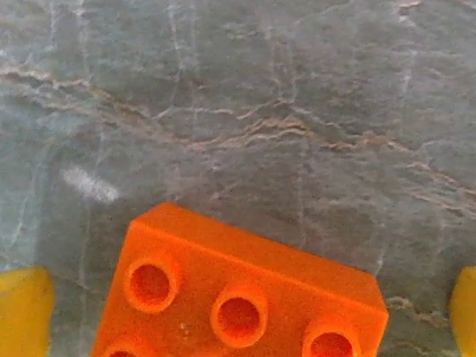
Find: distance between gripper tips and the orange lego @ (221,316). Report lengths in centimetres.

1.6 cm

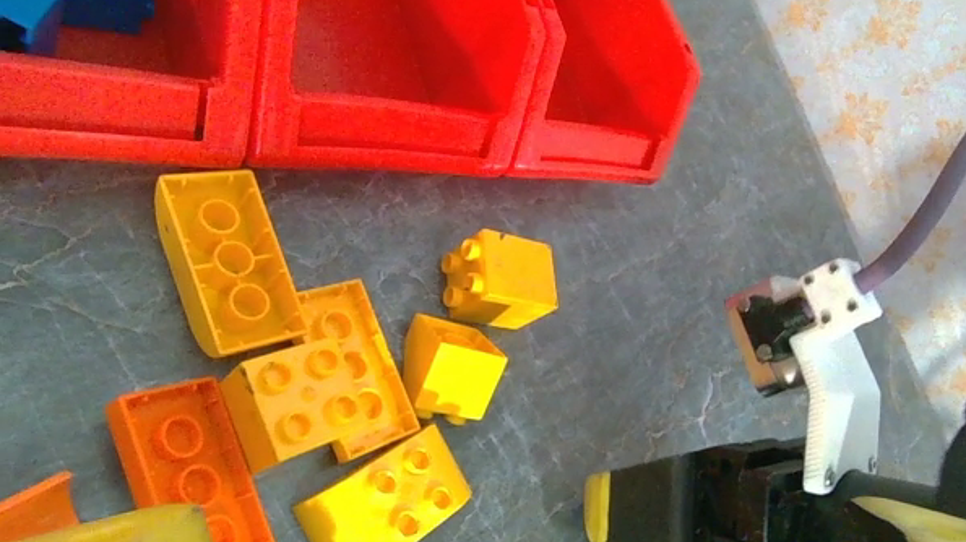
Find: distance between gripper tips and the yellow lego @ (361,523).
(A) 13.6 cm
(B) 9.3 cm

A

